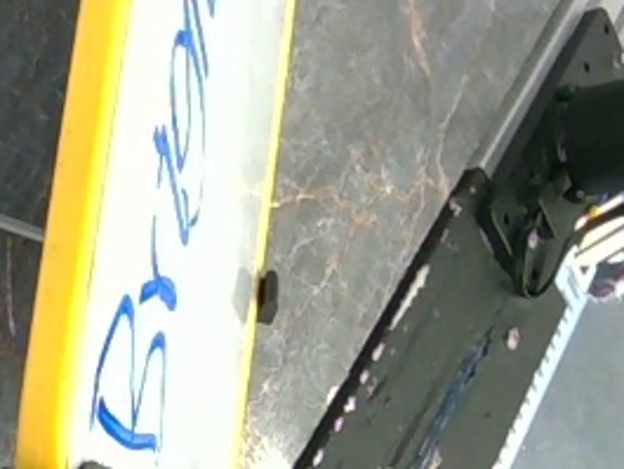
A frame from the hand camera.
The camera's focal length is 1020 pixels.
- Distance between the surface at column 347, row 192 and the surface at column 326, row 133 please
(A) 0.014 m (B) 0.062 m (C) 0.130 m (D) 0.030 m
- D
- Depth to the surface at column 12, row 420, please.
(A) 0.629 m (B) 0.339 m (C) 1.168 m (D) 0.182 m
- B
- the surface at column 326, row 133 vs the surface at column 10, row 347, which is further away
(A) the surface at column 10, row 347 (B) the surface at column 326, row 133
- B
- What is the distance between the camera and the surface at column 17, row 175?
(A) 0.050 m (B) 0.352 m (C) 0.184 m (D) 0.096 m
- B
